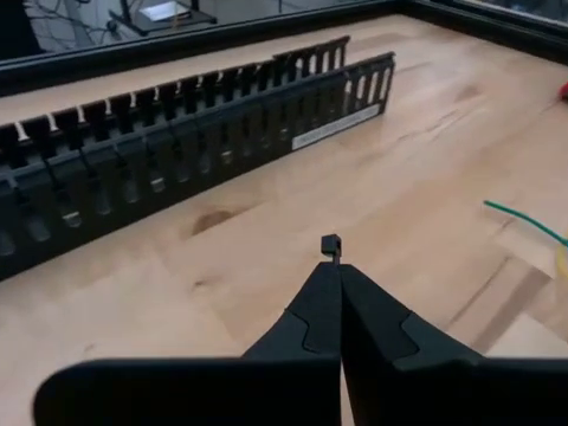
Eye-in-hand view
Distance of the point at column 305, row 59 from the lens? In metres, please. around 0.296 meters
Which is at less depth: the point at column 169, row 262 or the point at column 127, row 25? the point at column 169, row 262
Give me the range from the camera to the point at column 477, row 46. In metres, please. around 0.455 meters
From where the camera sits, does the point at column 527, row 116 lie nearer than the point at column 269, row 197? no
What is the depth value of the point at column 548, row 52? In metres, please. around 0.414 meters
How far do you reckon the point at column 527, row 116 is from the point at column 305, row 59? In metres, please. around 0.198 meters
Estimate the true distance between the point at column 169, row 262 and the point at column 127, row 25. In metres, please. around 2.966 meters
